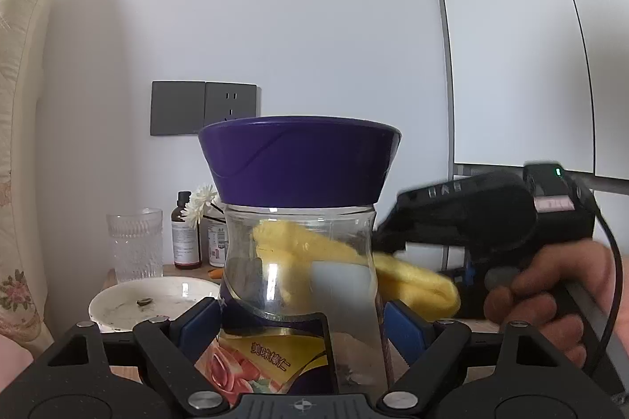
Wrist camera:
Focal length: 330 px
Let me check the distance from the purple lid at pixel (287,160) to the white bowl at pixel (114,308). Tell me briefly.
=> Around 11 inches.
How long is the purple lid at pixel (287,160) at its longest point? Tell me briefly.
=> 3 inches.
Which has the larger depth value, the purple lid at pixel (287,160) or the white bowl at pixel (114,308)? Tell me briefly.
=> The white bowl lies farther out.
